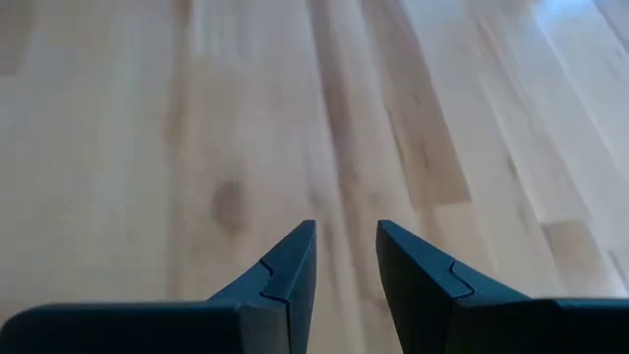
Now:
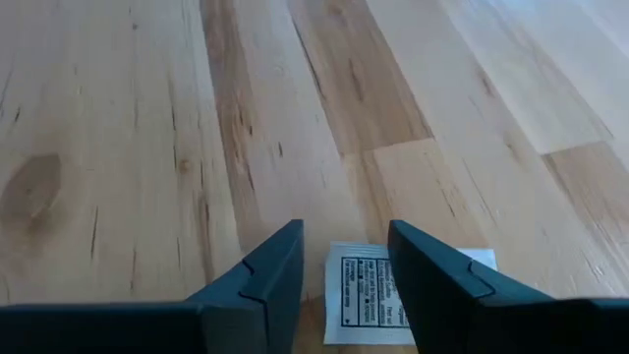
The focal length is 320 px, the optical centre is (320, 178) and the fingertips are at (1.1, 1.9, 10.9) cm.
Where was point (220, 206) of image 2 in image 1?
[340, 233]
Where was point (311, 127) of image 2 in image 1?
[394, 179]
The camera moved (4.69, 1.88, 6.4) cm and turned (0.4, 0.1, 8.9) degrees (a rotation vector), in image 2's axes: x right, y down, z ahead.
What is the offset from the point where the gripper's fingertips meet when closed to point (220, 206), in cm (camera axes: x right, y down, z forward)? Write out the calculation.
Same point in image 1: (340, 233)
Lens distortion: small
Without the rotation = (340, 233) rotated by (-0.4, -0.1, -8.9) degrees = (348, 232)
Parallax in x = 348 − 220 = 128 px
Pixels from centre = 348 − 320 = 28 px
Depth = (focal length × move right − pixels from centre × move ahead) ÷ parallax = (320 × 4.69 − 28 × 6.4) ÷ 128 = (1500.8 − 179.2) ÷ 128 = 1321.6 ÷ 128 = 10.3 cm
Right of the camera = (x − centre x) × depth ÷ focal length = (220 − 320) × 10.3 ÷ 320 = -3.2 cm
Down from the camera = (y − centre y) × depth ÷ focal length = (206 − 178) × 10.3 ÷ 320 = 0.9 cm
From the fingertips = (right, down, depth) − fingertips = (-3.2, 0.9, 10.3) − (1.1, 1.9, 10.9) = (-4.3, -1.0, -0.6) cm
Between the fingers? maybe
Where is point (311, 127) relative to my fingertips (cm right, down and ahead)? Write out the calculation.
Same point in image 1: (394, 179)
Lens distortion: small
Without the rotation = (394, 179) rotated by (-0.4, -0.1, -8.9) degrees = (393, 170)
Parallax in x = 393 − 311 = 82 px
Pixels from centre = 393 − 320 = 73 px
Depth = (focal length × move right − pixels from centre × move ahead) ÷ parallax = (320 × 4.69 − 73 × 6.4) ÷ 82 = (1500.8 − 467.2) ÷ 82 = 1033.6 ÷ 82 = 12.6 cm
Right of the camera = (x − centre x) × depth ÷ focal length = (311 − 320) × 12.6 ÷ 320 = -0.4 cm
Down from the camera = (y − centre y) × depth ÷ focal length = (127 − 178) × 12.6 ÷ 320 = -2.0 cm
From the fingertips = (right, down, depth) − fingertips = (-0.4, -2.0, 12.6) − (1.1, 1.9, 10.9) = (-1.5, -3.9, 1.7) cm
Between the fingers? no
